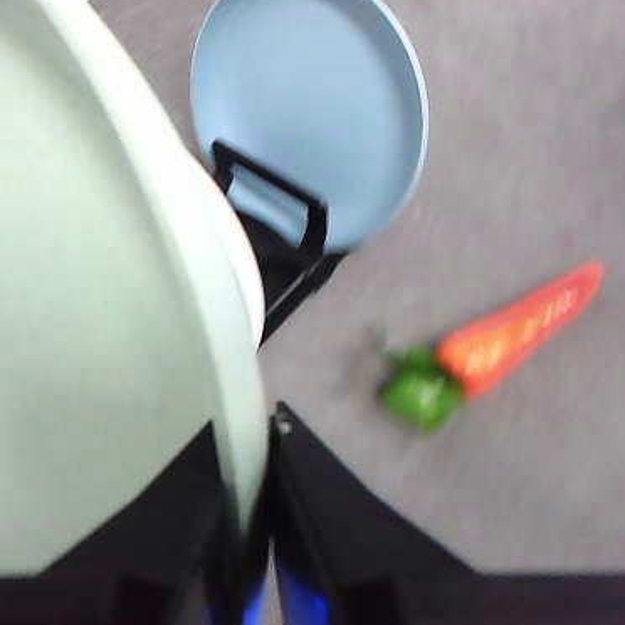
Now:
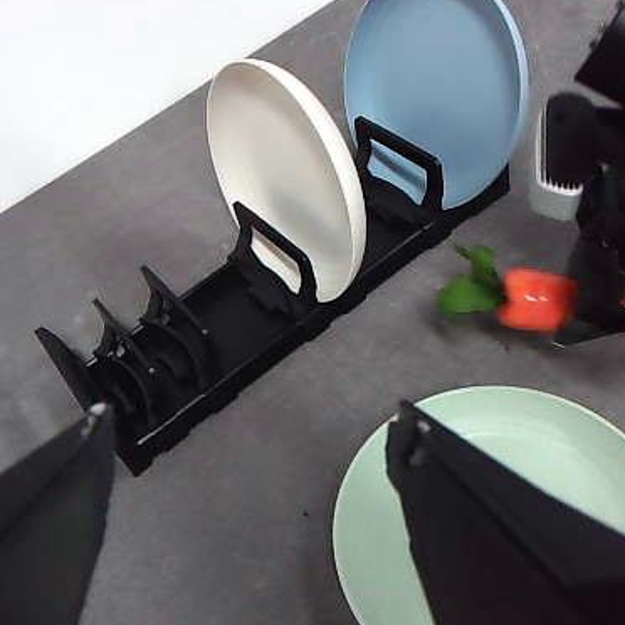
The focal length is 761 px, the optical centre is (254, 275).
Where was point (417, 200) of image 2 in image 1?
[294, 240]
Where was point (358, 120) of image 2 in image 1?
[217, 144]
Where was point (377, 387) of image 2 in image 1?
hidden
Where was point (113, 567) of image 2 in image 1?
out of view
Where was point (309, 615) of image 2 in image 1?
out of view
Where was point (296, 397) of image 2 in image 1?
hidden
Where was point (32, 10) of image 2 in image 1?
out of view
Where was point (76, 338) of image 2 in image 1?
out of view
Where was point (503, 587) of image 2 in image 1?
on the gripper
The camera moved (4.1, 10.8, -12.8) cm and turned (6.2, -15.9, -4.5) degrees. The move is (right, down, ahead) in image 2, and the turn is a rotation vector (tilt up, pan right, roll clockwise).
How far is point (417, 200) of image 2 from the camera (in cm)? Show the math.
Same point in image 1: (294, 240)
Lens distortion: small
With the camera's turn undone = (294, 240) rotated by (-6.2, 15.9, 4.5) degrees = (514, 335)
Disparity in y = 335 − 200 = 135 px
Pixels from centre = 335 − 275 = 60 px
Depth = (focal length × move down − pixels from centre × move ahead) / disparity = (761 × 10.8 − 60 × (-12.8)) / 135 = (8218.8 − (-768)) / 135 = 8986.8 / 135 = 66.6 cm
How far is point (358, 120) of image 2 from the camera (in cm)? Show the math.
Same point in image 1: (217, 144)
Lens distortion: small
With the camera's turn undone = (217, 144) rotated by (-6.2, 15.9, 4.5) degrees = (438, 232)
Disparity in y = 232 − 120 = 112 px
Pixels from centre = 232 − 275 = -43 px
Depth = (focal length × move down − pixels from centre × move ahead) / disparity = (761 × 10.8 − (-43) × (-12.8)) / 112 = (8218.8 − 550.4) / 112 = 7668.4 / 112 = 68.5 cm
